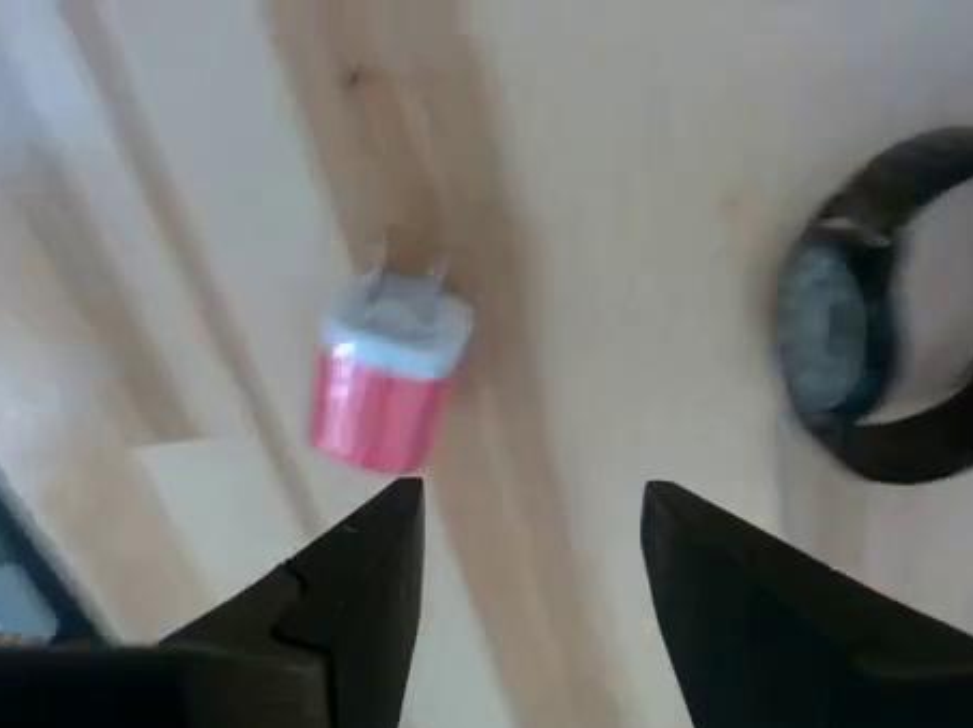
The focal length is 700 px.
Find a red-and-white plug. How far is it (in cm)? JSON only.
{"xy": [387, 376], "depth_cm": 14.2}
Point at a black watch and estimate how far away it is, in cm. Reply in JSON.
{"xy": [941, 301], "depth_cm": 14.3}
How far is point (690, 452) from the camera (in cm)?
17.3
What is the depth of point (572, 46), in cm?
13.1
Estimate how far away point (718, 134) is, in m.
0.134
